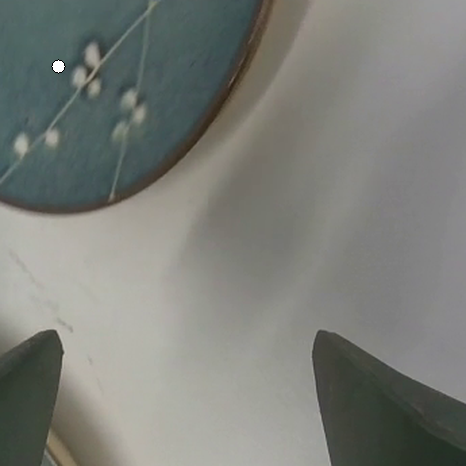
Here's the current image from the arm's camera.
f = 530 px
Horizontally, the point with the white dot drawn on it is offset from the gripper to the left.
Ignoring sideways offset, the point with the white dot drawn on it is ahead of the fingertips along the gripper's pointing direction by 12.2 cm.
